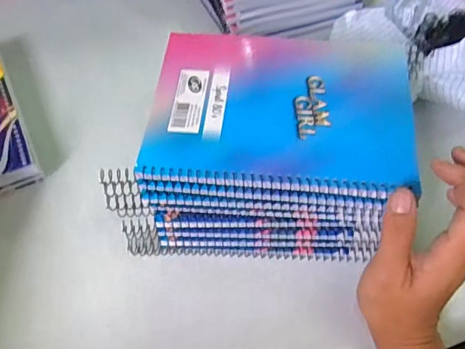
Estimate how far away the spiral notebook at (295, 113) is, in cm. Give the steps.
Edge pixels: (153, 102), (414, 130)
True span ≈ 20.1 cm
Span in pixels = √((414 − 153)² + (130 − 102)²) = 262 px
Focal length ≈ 470 px
Depth = focal length × true span / span in pixels = 470 × 20.1 / 262 = 36.1 cm
